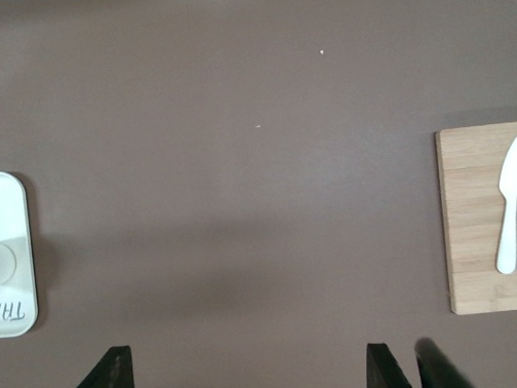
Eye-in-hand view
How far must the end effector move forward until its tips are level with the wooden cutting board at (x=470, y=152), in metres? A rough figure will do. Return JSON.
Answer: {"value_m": 0.35}
